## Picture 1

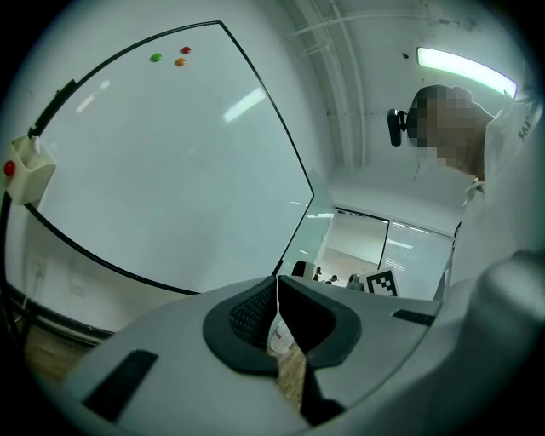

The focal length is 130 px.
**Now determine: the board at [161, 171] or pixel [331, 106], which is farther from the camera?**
pixel [331, 106]

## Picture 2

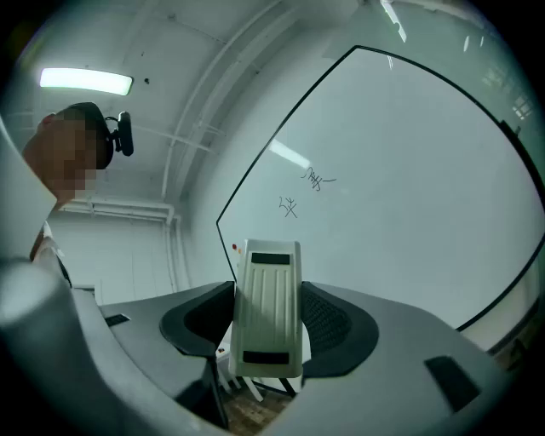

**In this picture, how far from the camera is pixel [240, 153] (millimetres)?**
1258 millimetres

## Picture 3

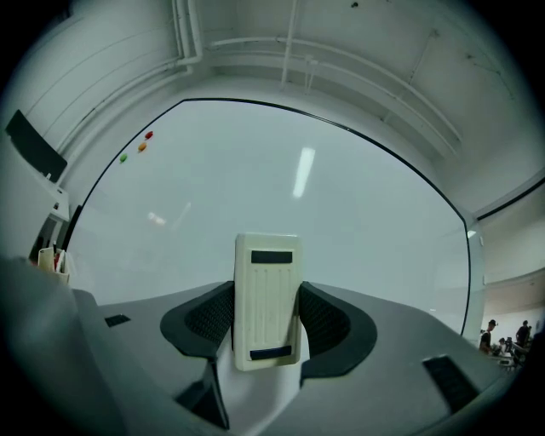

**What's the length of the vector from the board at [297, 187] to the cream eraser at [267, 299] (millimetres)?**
154 millimetres

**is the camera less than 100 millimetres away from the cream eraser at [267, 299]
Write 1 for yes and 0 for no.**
1

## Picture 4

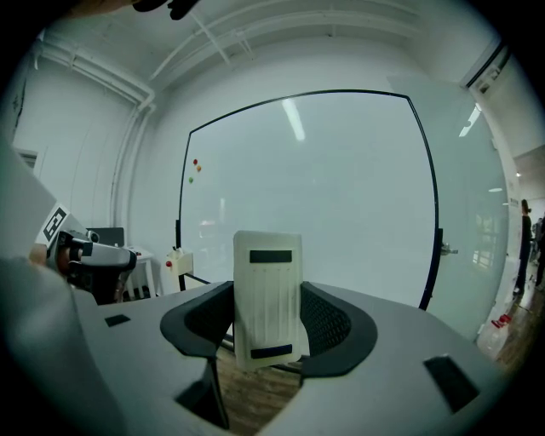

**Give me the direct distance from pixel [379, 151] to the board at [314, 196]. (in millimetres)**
285 millimetres

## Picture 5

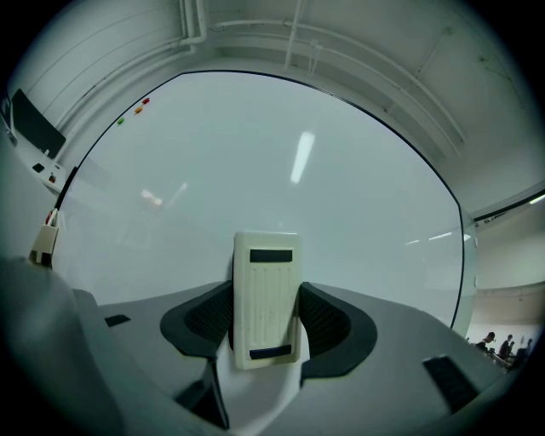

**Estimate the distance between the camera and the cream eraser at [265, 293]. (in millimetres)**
80 millimetres

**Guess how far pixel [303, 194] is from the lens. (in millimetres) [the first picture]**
879 millimetres

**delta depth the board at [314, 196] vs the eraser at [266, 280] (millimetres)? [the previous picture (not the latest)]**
332 millimetres

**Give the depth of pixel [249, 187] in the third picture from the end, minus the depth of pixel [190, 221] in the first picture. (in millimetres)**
-196 millimetres

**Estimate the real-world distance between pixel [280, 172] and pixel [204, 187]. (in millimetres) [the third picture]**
121 millimetres

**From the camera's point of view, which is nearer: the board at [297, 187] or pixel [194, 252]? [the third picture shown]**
pixel [194, 252]

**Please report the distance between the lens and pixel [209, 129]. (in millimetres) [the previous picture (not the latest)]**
600 millimetres

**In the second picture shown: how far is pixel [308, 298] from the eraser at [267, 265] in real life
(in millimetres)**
38 millimetres

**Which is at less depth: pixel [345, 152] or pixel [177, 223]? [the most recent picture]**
pixel [177, 223]

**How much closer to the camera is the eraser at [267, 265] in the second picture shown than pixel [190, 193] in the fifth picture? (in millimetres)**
43 millimetres

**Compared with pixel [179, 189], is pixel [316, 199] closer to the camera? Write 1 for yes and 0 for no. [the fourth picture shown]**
1

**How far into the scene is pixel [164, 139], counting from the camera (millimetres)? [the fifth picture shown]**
164 millimetres

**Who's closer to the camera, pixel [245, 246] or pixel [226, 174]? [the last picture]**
pixel [245, 246]

